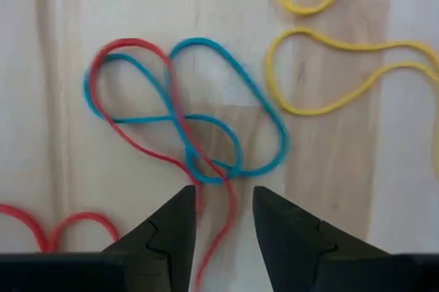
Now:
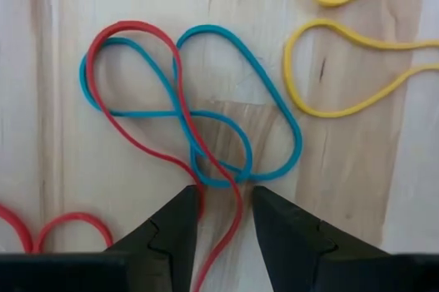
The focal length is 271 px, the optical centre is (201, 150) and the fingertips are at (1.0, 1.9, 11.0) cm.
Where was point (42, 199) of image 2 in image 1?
[54, 201]
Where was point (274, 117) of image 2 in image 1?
[260, 117]
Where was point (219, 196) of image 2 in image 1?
[214, 191]
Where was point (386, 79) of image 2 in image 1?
[361, 77]
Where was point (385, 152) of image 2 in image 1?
[365, 145]
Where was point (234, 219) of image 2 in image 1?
[228, 212]
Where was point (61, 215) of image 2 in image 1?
[71, 215]
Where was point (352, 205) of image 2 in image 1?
[339, 196]
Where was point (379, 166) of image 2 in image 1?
[361, 158]
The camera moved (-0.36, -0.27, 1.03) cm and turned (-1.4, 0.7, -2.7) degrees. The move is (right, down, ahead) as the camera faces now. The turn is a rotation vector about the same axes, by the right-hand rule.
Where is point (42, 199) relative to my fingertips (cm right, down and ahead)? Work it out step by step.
Match in image 1: (54, 201)
Lens distortion: small
Without the rotation = (54, 201) rotated by (1.4, -0.7, 2.7) degrees = (48, 187)
Parallax in y = 187 - 199 = -12 px
Pixels from centre = 187 - 150 = 37 px
Depth = (focal length * move down - pixels from centre * move ahead) / parallax = (271 * (-0.27) - 37 * 1.03) / (-12) = (-73.17 - 38.11) / (-12) = -111.28 / (-12) = 9.3 cm
Right of the camera = (x - centre x) * depth / focal length = (42 - 201) * 9.3 / 271 = -5.5 cm
Down from the camera = (y - centre y) * depth / focal length = (199 - 150) * 9.3 / 271 = 1.7 cm
From the fingertips = (right, down, depth) - fingertips = (-5.5, 1.7, 9.3) - (1.0, 1.9, 11.0) = (-6.5, -0.2, -1.7) cm
Would the fingertips close on that exact spot? no
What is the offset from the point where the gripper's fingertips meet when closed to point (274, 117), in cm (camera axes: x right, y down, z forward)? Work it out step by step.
Match in image 1: (260, 117)
Lens distortion: small
Without the rotation = (260, 117) rotated by (1.4, -0.7, 2.7) degrees = (258, 113)
Parallax in x = 258 - 274 = -16 px
Pixels from centre = 258 - 201 = 57 px
Depth = (focal length * move right - pixels from centre * move ahead) / parallax = (271 * (-0.36) - 57 * 1.03) / (-16) = (-97.56 - 58.71) / (-16) = -156.27 / (-16) = 9.8 cm
Right of the camera = (x - centre x) * depth / focal length = (274 - 201) * 9.8 / 271 = 2.6 cm
Down from the camera = (y - centre y) * depth / focal length = (117 - 150) * 9.8 / 271 = -1.2 cm
From the fingertips = (right, down, depth) - fingertips = (2.6, -1.2, 9.8) - (1.0, 1.9, 11.0) = (1.6, -3.1, -1.2) cm
Would the fingertips close on that exact spot? no
